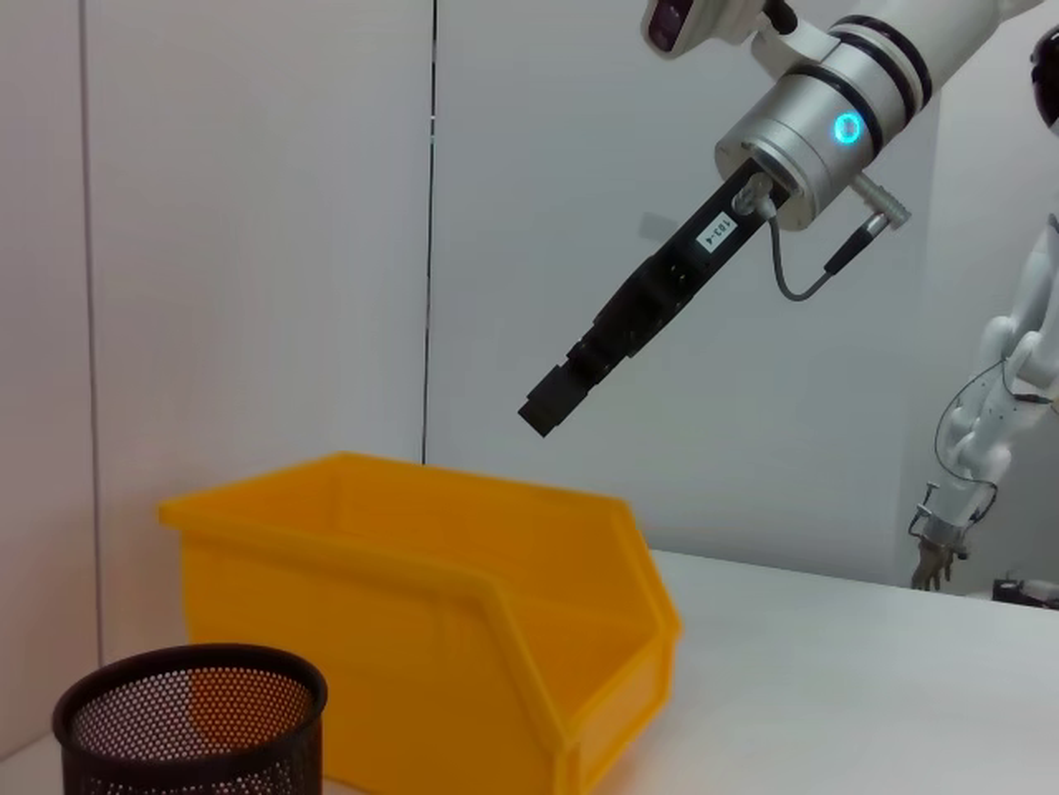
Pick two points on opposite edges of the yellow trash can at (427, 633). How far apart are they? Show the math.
True size ≈ 23.6 cm
Edge pixels: (183, 593), (670, 674)
Size in the image = √((670 - 183)² + (674 - 593)²) = 494 px
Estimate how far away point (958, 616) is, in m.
0.699
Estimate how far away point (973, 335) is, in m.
2.117
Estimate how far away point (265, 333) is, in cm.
63.8
